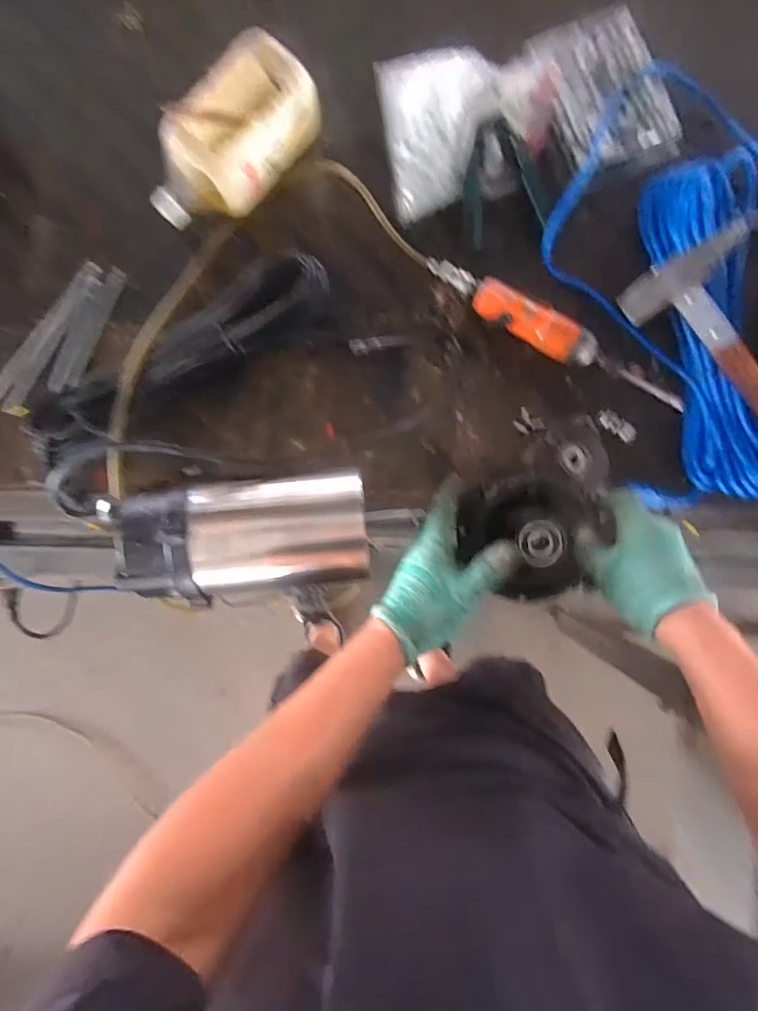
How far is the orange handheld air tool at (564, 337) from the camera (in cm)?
55.9
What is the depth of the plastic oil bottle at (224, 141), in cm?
55.0
